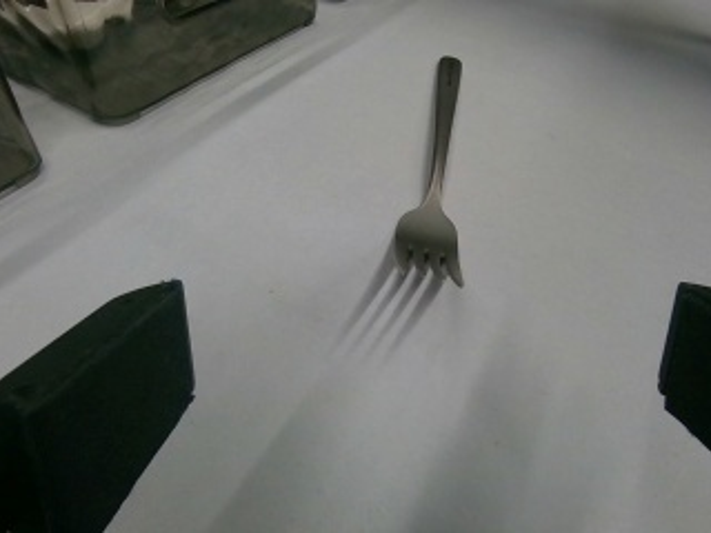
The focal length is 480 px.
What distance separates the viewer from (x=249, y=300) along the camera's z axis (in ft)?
0.504

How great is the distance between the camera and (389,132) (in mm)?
222

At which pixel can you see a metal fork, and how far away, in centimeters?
(434, 209), 19.0 centimeters

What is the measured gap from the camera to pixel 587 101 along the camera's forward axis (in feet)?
0.872

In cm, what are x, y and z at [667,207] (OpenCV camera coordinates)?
(14.2, -2.7, 21.0)

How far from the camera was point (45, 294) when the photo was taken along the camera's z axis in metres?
0.147

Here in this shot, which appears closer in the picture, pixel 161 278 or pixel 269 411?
pixel 269 411

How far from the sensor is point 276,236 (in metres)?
0.172

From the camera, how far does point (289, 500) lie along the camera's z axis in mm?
117

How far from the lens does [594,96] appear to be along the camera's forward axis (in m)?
0.271

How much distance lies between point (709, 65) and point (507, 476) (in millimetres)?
348

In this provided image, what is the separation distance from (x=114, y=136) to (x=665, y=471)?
22.4cm

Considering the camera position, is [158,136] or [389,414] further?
[158,136]

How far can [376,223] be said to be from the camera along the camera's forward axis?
182 mm

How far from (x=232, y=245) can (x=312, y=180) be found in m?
0.045

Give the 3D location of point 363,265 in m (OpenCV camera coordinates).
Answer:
(0.003, 0.000, 0.168)

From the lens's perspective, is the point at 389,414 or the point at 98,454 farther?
the point at 389,414

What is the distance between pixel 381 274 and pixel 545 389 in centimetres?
6.4
